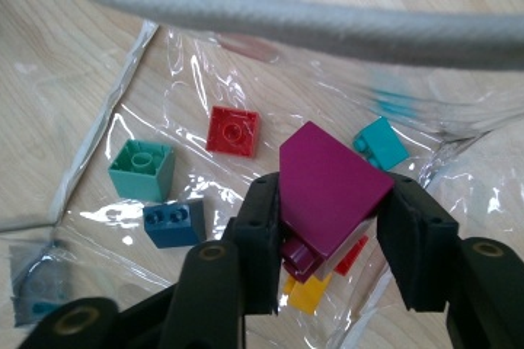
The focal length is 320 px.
- 3D dist the teal brick seen at (380, 144) to the red brick seen at (233, 131): 99 mm.
- line length the yellow brick seen at (309, 293) to the green brick seen at (141, 169): 139 mm.
- the dark blue brick seen at (172, 223) depth (from camera): 208 mm.
- distance from camera to the teal brick seen at (380, 144): 204 mm.
